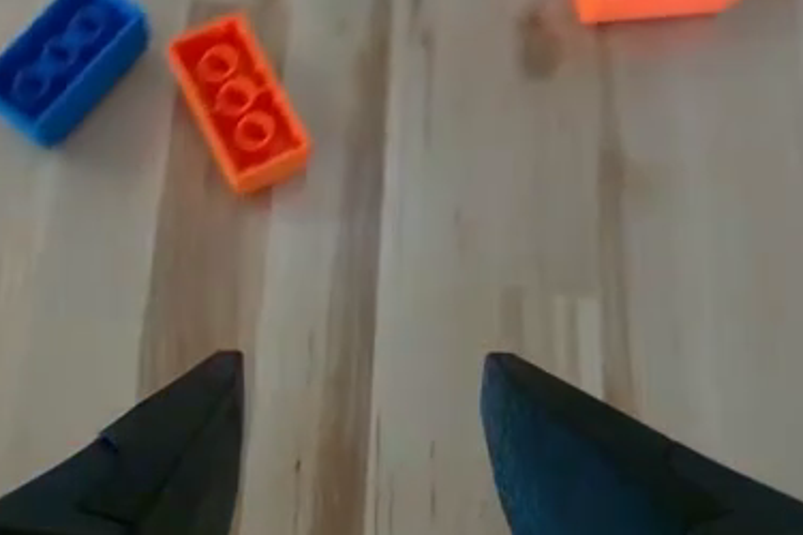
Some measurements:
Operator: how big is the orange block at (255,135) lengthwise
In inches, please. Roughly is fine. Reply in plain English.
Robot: At its longest, the orange block at (255,135) measures roughly 3 inches.
